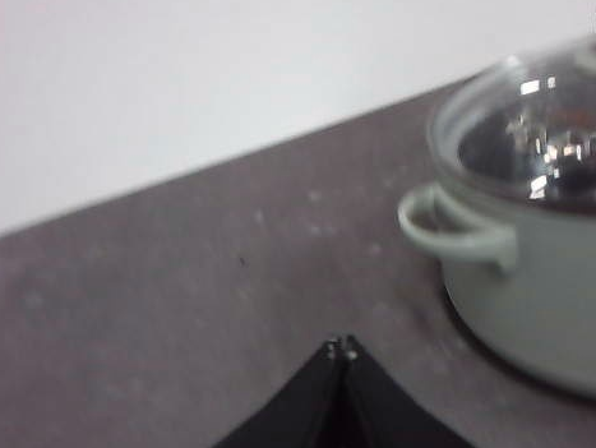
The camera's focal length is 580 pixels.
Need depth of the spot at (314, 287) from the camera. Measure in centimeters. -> It's 49.2 centimeters away.
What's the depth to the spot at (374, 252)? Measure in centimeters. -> Estimated at 51.1 centimeters.
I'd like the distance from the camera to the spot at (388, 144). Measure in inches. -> It's 27.2 inches away.
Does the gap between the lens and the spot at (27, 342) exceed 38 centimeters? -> Yes
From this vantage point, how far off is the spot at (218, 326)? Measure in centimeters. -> About 48.5 centimeters.
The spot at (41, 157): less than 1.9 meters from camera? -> Yes
